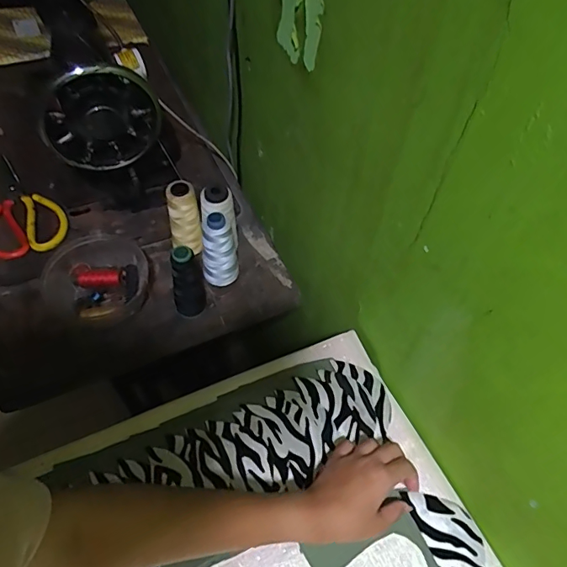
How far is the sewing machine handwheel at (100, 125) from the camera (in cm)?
57.1
